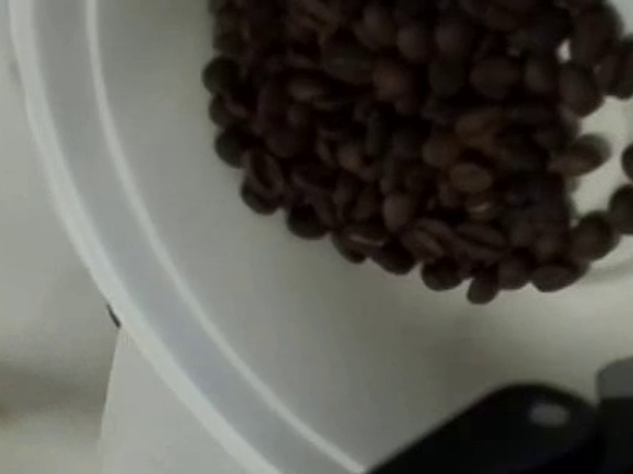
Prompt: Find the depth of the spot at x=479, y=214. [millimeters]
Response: 212 millimeters

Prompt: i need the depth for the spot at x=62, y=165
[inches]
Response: 8.9 inches

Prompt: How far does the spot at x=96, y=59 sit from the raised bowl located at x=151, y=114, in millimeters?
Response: 16 millimeters

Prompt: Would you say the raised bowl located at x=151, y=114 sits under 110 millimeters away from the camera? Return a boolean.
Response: false

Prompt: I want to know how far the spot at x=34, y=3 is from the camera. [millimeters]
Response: 207 millimeters

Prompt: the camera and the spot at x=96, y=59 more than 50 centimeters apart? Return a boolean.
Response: false

